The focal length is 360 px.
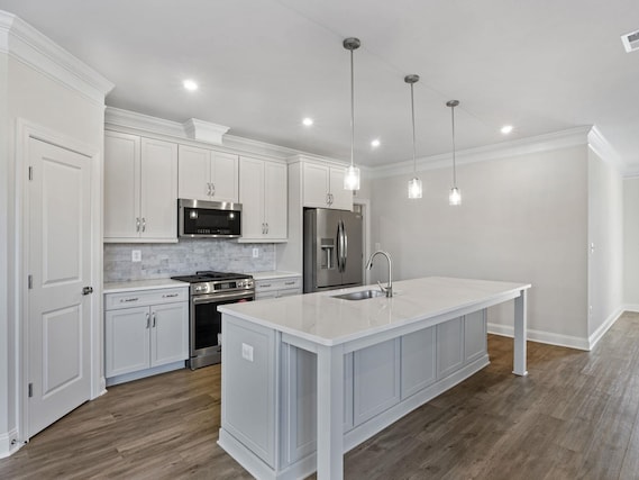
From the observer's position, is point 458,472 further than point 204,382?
No

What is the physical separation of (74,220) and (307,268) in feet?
8.72

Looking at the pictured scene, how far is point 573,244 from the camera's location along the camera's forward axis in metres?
4.20

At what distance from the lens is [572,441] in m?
2.33

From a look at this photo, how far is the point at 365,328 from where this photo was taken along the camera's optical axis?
182 centimetres

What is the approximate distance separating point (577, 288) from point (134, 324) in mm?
4786

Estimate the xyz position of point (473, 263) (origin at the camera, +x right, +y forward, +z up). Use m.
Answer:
(2.19, 5.10, -0.33)

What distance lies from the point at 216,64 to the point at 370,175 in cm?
413

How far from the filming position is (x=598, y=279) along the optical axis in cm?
450

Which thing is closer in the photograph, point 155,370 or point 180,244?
point 155,370

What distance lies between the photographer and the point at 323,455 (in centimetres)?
171

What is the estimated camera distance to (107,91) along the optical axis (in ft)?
10.0

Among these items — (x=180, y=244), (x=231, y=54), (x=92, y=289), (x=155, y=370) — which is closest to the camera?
(x=231, y=54)

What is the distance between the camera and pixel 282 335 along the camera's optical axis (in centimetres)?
197

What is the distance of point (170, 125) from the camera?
398 cm

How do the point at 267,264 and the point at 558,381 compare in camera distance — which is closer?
the point at 558,381

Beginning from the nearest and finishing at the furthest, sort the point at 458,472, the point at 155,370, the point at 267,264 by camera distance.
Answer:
the point at 458,472
the point at 155,370
the point at 267,264

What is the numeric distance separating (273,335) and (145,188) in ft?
8.30

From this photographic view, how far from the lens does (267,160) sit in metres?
4.77

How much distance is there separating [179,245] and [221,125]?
4.75 feet

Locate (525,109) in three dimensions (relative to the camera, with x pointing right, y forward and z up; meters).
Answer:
(2.03, 3.53, 1.29)

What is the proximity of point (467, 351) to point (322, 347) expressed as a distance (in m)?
2.29

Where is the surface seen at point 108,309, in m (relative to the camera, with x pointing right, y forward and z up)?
(-1.83, 3.24, -0.61)
